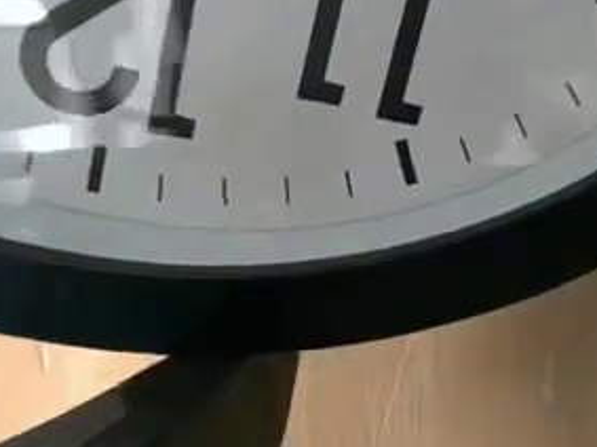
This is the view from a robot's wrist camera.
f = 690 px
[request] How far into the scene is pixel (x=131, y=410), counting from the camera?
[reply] In camera coordinates, pixel (x=131, y=410) has a depth of 7.4 centimeters.
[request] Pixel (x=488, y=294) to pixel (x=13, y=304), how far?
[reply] Measured point to point, pixel (x=488, y=294) and pixel (x=13, y=304) are 5.5 centimeters apart.
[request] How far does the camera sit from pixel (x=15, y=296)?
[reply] In camera coordinates, pixel (x=15, y=296) has a depth of 8.5 centimeters.
